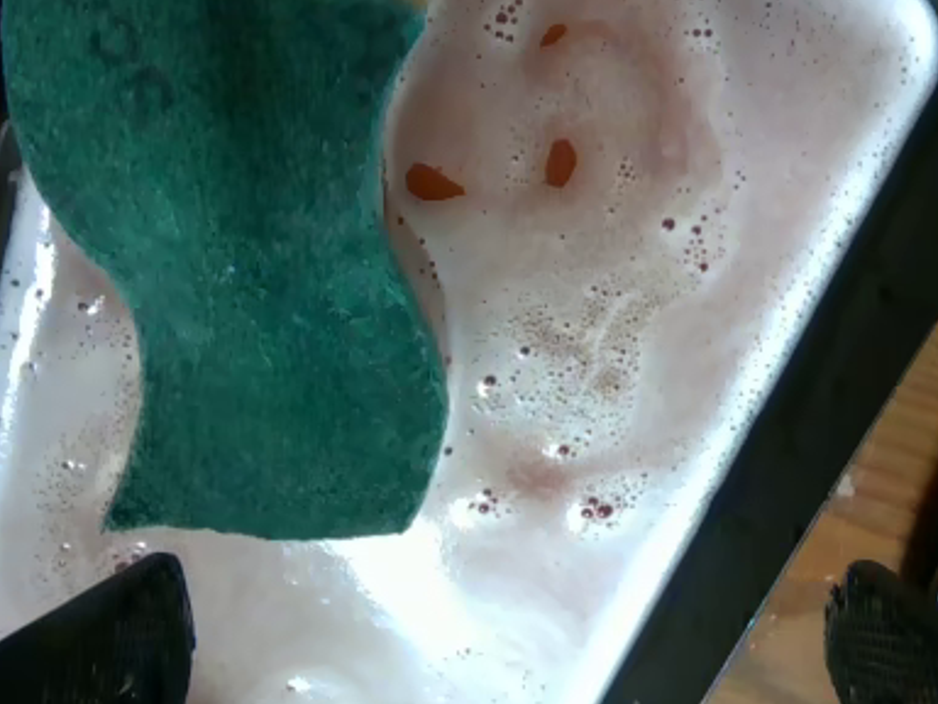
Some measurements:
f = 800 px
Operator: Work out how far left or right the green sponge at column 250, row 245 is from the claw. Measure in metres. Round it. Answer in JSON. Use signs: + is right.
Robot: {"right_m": -0.05}
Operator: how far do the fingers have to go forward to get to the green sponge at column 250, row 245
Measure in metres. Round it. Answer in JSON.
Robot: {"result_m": 0.06}
